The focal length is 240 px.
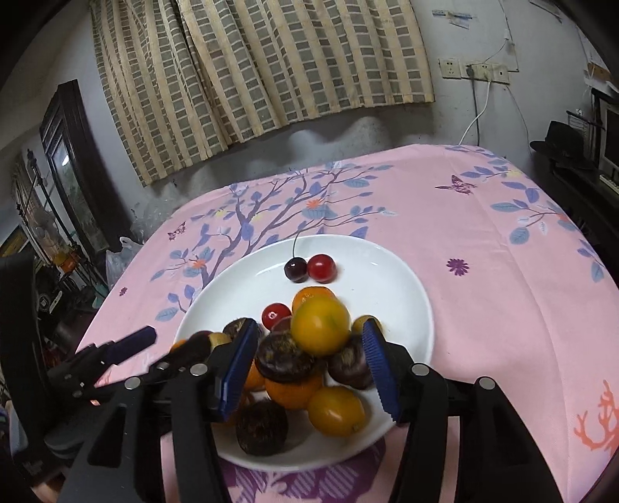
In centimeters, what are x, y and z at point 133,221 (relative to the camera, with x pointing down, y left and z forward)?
(-29.3, 123.7, 130.3)

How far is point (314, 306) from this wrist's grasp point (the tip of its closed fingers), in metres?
0.024

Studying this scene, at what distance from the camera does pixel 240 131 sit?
0.735 meters

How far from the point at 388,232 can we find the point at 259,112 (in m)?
0.707

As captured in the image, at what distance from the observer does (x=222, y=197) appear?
0.576 m

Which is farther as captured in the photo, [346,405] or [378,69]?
[378,69]

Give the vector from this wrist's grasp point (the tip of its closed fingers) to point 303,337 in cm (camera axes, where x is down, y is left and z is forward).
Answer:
(1.0, 0.6, 1.5)

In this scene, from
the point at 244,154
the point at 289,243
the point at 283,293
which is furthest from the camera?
the point at 244,154

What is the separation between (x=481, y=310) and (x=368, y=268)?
0.417 feet

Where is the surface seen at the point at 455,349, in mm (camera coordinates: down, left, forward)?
(73, -123, 167)

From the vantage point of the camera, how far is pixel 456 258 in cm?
23.8

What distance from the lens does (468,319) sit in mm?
182

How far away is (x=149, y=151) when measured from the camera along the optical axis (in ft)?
2.773

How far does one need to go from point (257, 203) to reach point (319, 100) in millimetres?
526

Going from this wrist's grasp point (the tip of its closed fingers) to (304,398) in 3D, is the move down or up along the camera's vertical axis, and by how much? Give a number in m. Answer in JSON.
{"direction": "down", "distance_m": 0.060}

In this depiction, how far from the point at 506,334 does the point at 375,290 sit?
0.461 ft

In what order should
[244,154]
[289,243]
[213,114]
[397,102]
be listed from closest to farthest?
[289,243]
[397,102]
[213,114]
[244,154]

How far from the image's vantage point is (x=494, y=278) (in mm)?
199

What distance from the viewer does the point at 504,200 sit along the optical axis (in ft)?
0.892

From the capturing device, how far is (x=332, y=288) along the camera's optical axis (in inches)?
10.18

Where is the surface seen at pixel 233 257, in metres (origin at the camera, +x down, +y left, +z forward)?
(-0.009, 0.125, 0.369)

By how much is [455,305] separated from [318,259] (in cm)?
15.3

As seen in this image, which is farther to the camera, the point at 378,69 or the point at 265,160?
the point at 265,160

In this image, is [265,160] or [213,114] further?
[265,160]

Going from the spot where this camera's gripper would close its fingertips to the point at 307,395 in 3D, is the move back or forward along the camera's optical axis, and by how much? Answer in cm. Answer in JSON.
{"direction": "forward", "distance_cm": 2.2}

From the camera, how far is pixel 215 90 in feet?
2.049

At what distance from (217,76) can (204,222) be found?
56.6 centimetres
